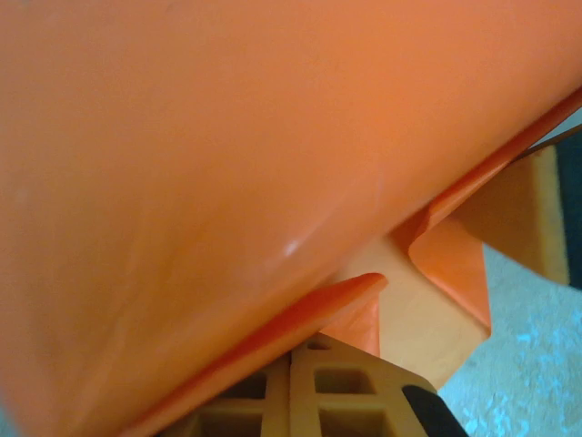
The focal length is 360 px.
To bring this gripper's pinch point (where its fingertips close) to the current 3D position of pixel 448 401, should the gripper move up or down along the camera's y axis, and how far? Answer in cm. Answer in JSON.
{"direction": "down", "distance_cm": 3.1}

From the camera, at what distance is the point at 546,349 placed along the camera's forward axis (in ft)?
0.450

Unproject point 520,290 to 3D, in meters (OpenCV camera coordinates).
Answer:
(0.093, 0.030, 0.140)

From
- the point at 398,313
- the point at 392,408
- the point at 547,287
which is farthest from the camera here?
the point at 547,287

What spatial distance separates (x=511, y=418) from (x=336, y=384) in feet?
0.323

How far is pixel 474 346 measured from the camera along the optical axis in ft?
0.427

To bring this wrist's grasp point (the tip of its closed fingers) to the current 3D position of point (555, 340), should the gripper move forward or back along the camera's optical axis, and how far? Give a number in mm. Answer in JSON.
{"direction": "forward", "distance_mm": 45}

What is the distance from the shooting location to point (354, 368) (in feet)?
0.233

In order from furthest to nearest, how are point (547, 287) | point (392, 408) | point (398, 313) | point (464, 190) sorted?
1. point (547, 287)
2. point (398, 313)
3. point (464, 190)
4. point (392, 408)

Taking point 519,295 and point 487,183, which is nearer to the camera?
point 487,183

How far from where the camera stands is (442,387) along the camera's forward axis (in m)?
0.124

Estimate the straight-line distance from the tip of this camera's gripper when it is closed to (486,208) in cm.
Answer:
7.3

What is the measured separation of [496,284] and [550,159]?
69 millimetres

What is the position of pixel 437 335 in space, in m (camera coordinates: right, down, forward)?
(0.054, 0.042, 0.125)

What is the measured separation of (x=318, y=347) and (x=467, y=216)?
2.90 inches

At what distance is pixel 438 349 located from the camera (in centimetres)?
12.5

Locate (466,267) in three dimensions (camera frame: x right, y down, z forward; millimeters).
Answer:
(67, 19, 132)

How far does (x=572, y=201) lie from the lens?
84 mm

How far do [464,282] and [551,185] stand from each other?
0.054 meters

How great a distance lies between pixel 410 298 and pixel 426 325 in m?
0.012

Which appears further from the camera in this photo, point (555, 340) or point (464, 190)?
point (555, 340)

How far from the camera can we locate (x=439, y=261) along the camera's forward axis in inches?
5.03

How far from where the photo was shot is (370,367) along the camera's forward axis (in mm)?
71

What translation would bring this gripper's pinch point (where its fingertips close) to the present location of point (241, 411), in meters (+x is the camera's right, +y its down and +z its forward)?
(-0.008, -0.002, -0.035)

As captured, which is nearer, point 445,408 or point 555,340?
point 445,408

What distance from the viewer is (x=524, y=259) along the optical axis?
0.318 ft
